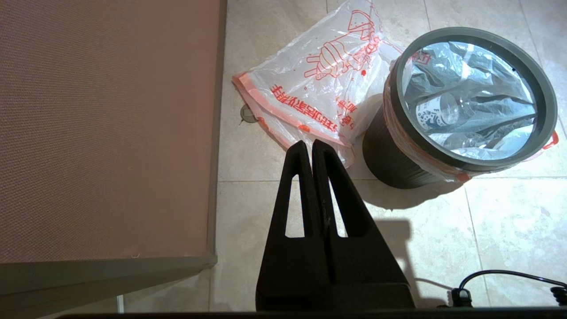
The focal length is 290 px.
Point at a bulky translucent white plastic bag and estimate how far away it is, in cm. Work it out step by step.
Position in the image: (312, 91)
Edge pixels: (272, 134), (401, 48)
Size in pixels = √((401 − 272)² + (134 − 48)²) = 155 px
True size ≈ 41.2 cm
Distance = focal length × true size ÷ size in pixels = 290 × 41.2 ÷ 155 = 77.1 cm
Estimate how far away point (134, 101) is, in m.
0.319
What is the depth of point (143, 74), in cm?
33.8
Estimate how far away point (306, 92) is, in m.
0.731
